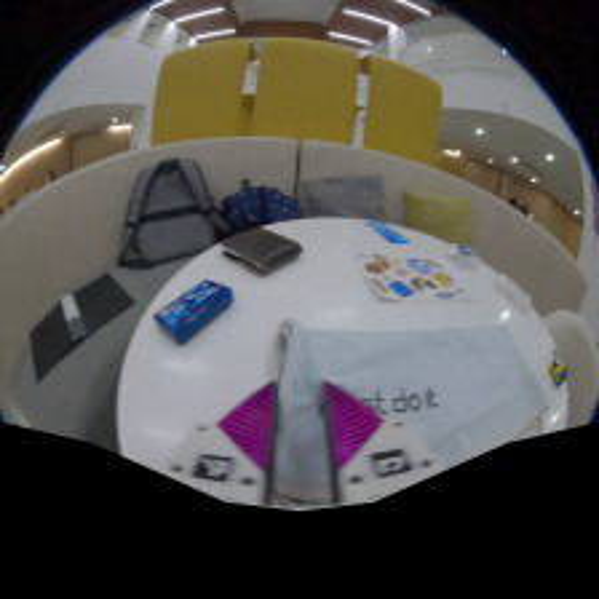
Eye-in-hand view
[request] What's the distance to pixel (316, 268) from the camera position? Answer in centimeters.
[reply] 38.0
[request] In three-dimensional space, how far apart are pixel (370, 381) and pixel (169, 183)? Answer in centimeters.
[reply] 100.4
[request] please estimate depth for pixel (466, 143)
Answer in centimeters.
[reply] 486.0
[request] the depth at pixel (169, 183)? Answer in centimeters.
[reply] 77.6
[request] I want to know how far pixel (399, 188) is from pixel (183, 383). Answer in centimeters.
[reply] 129.3
